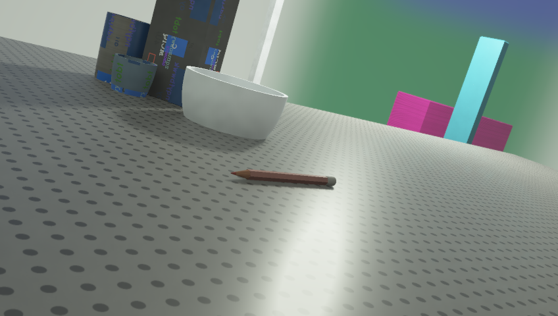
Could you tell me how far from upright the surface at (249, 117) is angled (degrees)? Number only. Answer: 11
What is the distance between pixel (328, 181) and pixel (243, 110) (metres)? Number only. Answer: 0.163
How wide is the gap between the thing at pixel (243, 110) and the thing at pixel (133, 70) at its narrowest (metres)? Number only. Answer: 0.051
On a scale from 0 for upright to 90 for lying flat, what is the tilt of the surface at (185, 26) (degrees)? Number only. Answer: 0
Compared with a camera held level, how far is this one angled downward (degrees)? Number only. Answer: 11
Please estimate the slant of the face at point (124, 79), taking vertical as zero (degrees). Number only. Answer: 8
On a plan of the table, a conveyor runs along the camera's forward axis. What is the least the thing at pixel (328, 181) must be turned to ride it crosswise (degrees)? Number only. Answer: 41
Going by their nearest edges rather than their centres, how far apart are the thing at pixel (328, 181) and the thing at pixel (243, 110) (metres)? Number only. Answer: 0.149
